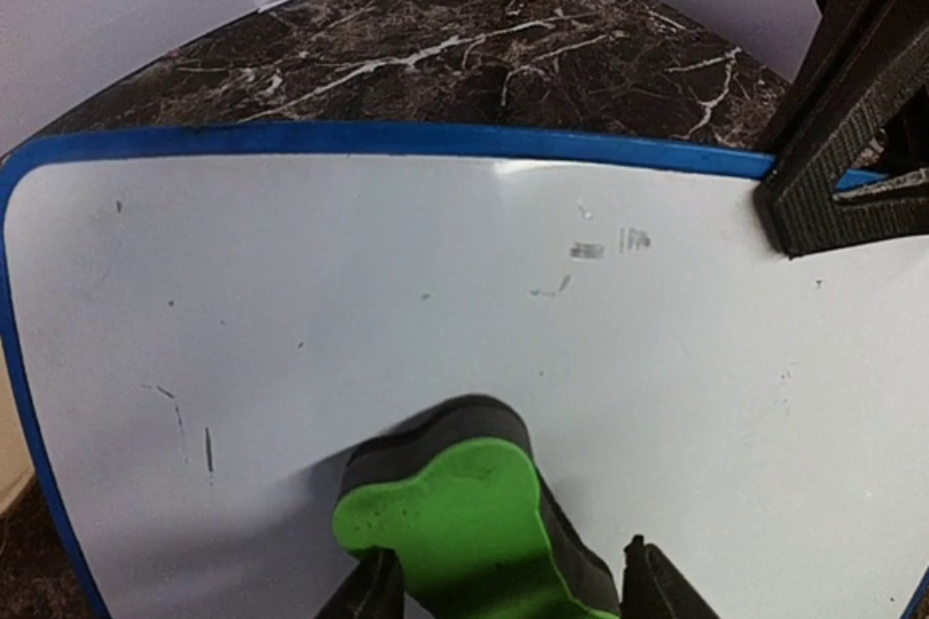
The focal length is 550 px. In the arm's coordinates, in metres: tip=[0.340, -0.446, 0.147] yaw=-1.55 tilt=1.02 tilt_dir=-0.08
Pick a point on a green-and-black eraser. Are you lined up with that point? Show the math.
Green-and-black eraser: at (474, 529)
Going straight down, the gripper lands at: (511, 574)
Offset right in the image ≈ -0.008 m
Offset up in the image ≈ 0.008 m
Image right, in the arm's axes = (cos(yaw), sin(yaw)) = (cos(-1.55), sin(-1.55)) = (0.021, -1.000)
Image up, in the arm's axes = (-sin(yaw), cos(yaw)) = (1.000, 0.021)
Move = offset right × image right + offset up × image up = -0.008 × (0.021, -1.000) + 0.008 × (1.000, 0.021) = (0.008, 0.008) m
Target = tip + move = (0.340, -0.446) + (0.008, 0.008) = (0.348, -0.438) m
Length of the move = √(0.008² + 0.008²) = 0.011 m
Lined up (within 0.02 m)? 0.011 < 0.02, so yes
